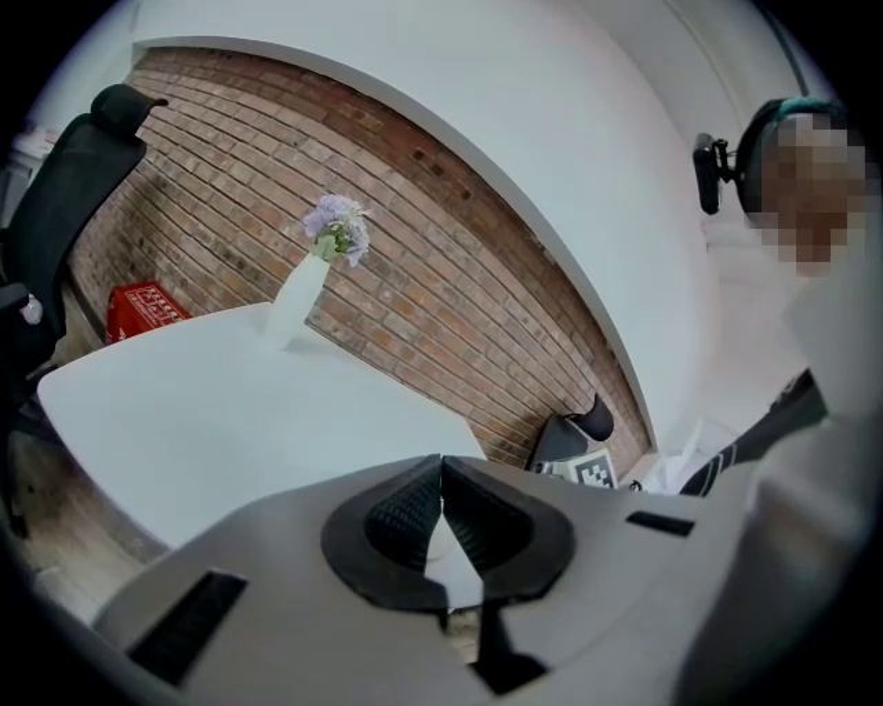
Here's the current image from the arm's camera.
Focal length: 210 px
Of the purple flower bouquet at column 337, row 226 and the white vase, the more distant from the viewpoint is the white vase.
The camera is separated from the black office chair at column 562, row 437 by eighty-eight centimetres.
